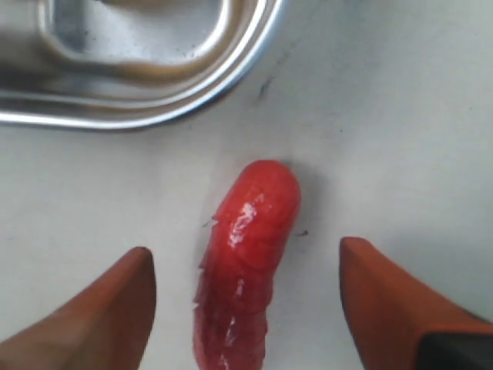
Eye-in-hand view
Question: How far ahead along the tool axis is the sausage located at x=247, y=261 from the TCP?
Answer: 0.3 in

